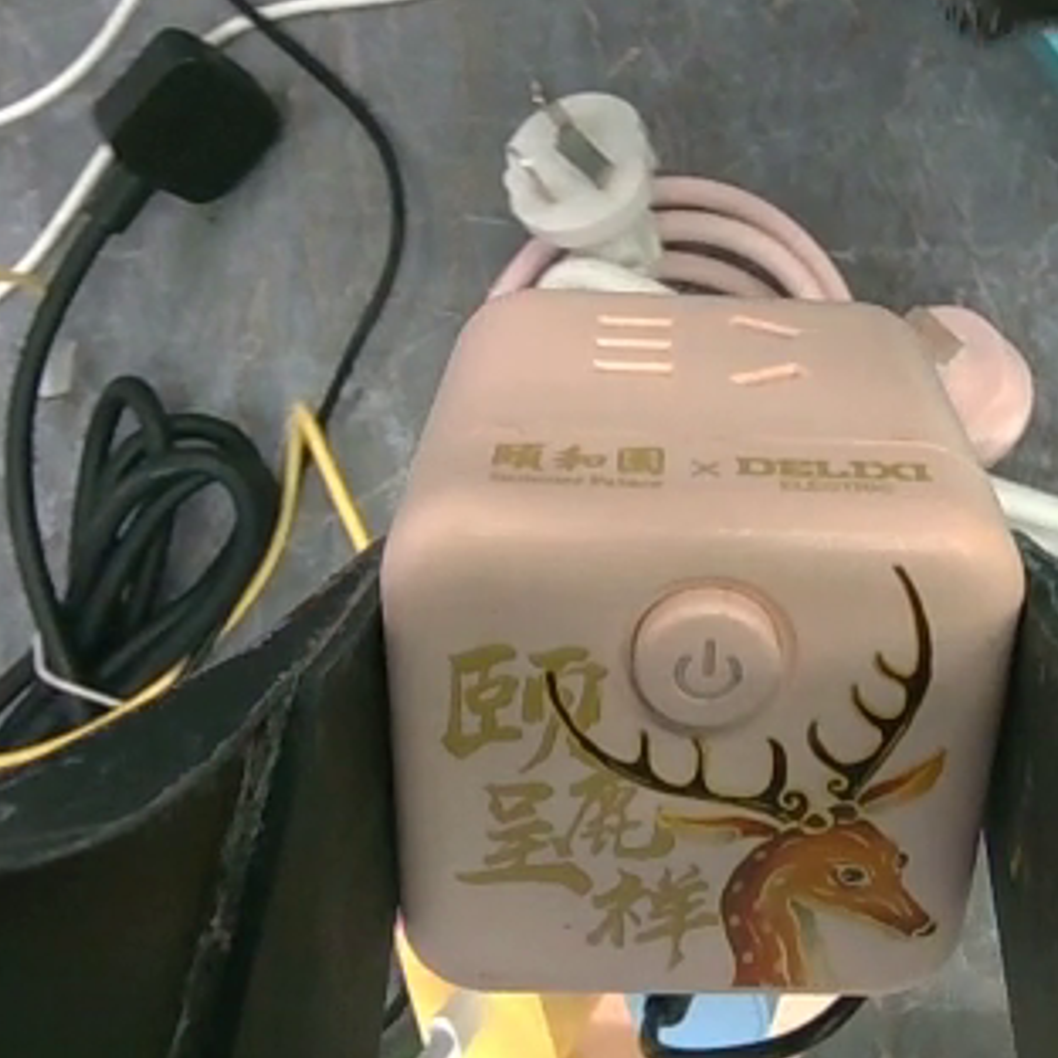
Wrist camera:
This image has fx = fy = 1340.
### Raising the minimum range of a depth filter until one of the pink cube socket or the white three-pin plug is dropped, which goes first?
The pink cube socket

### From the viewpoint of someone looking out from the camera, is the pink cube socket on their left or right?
Right

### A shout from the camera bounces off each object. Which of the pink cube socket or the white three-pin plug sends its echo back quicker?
The pink cube socket

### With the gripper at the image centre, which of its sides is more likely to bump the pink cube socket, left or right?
Right

